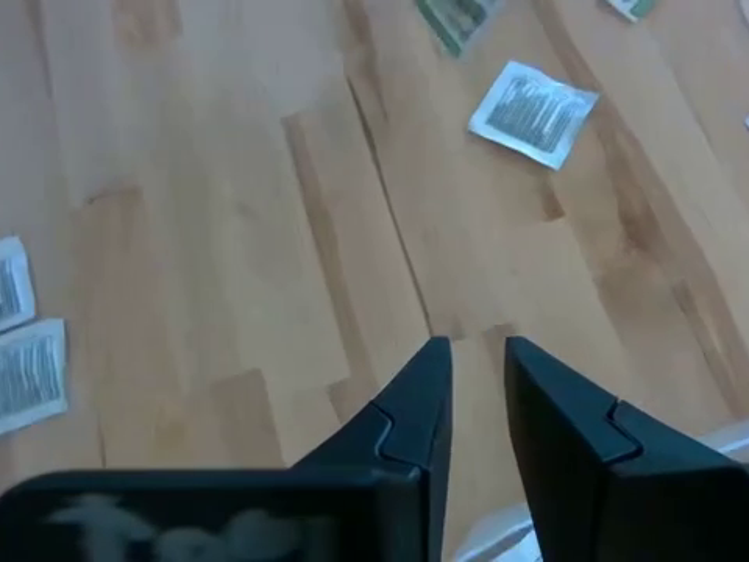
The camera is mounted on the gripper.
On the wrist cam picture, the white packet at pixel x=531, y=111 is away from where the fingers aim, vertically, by 1.7 inches up.
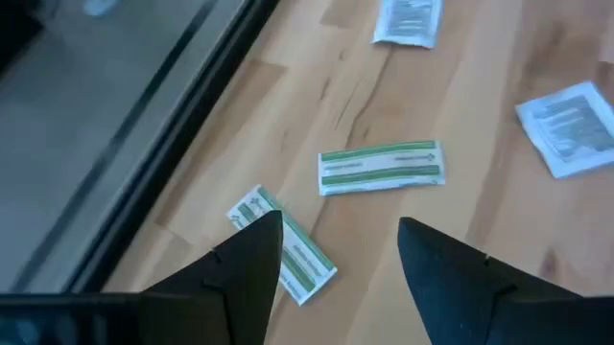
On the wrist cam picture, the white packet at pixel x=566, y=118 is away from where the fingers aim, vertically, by 0.8 inches up.
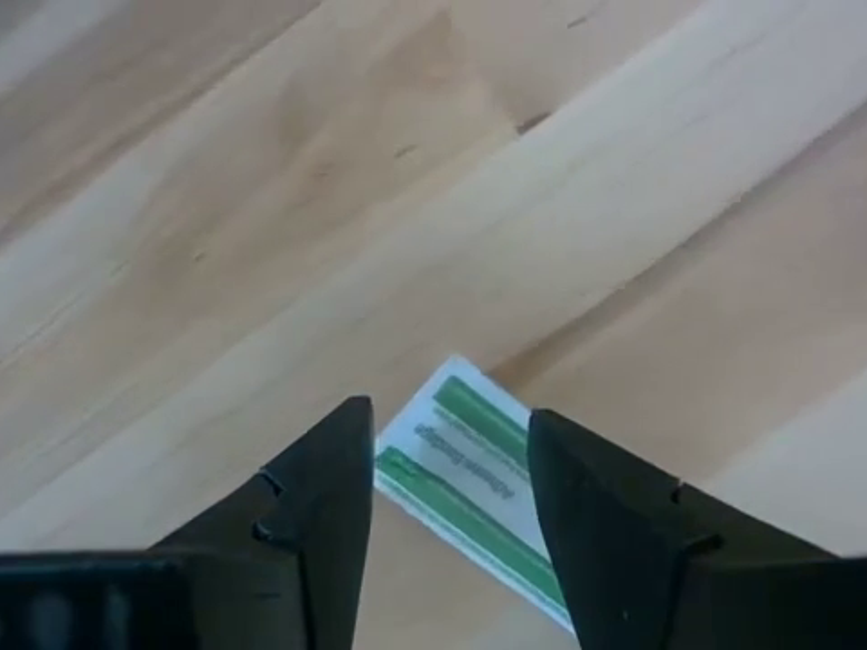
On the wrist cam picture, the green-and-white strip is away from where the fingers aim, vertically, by 0.8 inches down.
